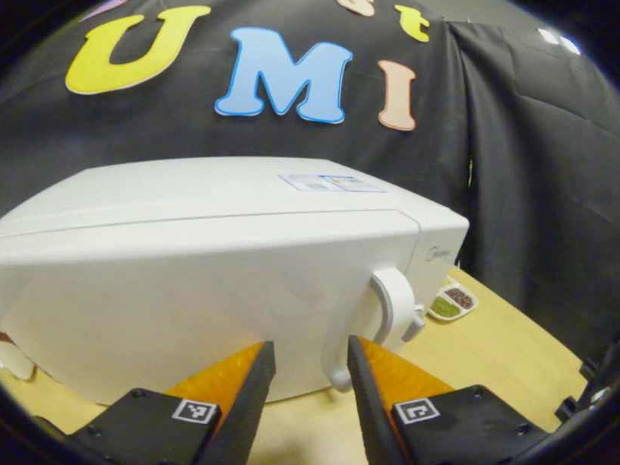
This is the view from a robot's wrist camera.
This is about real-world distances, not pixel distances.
The estimated distance from pixel (336, 295) to pixel (349, 254) is 4 centimetres.
Along the camera's viewing axis, pixel (415, 79) is 72 centimetres out.
Pixel (349, 254) sits 15 centimetres from the camera.
In this image, the depth of pixel (210, 248) is roughly 11 centimetres.
The range from the camera to pixel (312, 286) is 15 centimetres.
